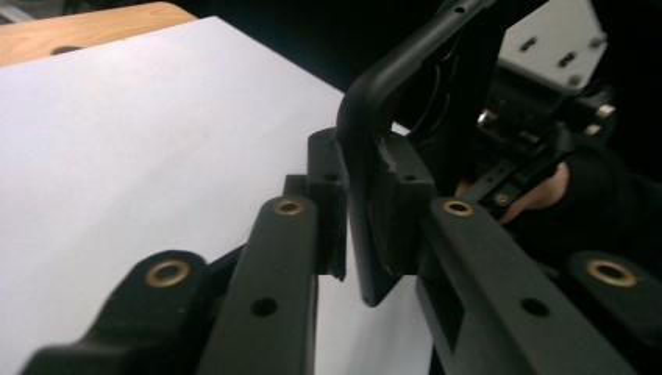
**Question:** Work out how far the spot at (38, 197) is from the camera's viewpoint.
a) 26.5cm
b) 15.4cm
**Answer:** a) 26.5cm

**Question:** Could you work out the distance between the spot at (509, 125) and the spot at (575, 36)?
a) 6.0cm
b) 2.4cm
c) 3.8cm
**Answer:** a) 6.0cm

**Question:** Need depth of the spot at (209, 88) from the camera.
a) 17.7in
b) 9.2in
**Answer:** a) 17.7in

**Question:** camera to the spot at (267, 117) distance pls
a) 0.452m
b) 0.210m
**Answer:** a) 0.452m

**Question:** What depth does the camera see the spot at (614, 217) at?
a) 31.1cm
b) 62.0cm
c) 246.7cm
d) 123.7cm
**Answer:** a) 31.1cm

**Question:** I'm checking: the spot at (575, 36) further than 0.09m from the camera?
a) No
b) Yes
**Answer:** b) Yes

